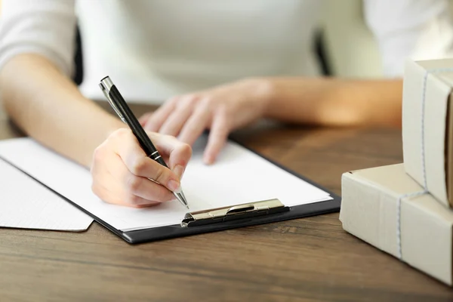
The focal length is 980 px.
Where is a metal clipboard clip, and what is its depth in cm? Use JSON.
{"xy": [233, 213], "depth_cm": 81.2}
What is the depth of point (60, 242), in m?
0.777
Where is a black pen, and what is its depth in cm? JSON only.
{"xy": [134, 126], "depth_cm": 83.9}
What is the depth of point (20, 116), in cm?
106.5
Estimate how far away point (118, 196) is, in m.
0.839
